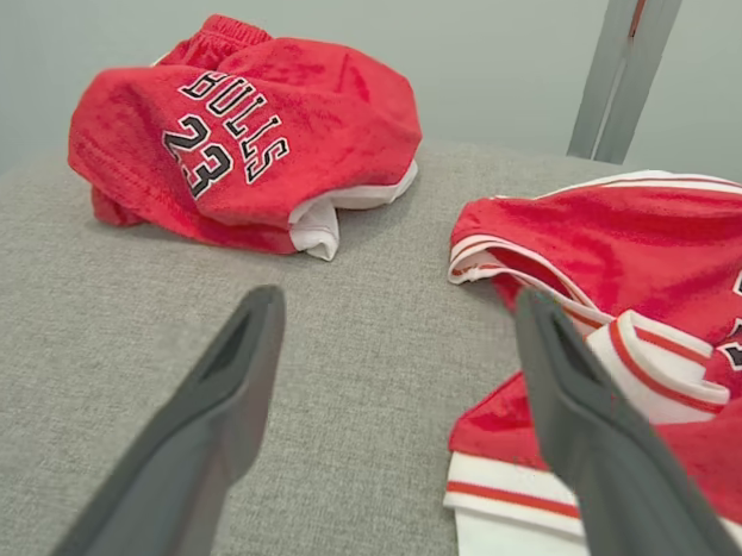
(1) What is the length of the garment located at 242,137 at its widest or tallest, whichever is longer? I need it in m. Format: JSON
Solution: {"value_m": 0.174}
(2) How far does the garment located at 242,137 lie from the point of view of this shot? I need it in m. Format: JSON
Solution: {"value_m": 0.286}
